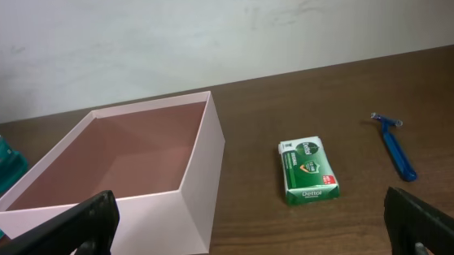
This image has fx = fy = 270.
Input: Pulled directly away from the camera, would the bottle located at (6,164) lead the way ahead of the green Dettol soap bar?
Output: yes
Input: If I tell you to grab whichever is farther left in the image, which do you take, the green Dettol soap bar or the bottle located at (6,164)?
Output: the bottle
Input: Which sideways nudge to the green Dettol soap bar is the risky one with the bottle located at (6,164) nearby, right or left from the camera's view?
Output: left
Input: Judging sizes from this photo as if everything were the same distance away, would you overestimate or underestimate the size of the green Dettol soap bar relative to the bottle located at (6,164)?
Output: overestimate
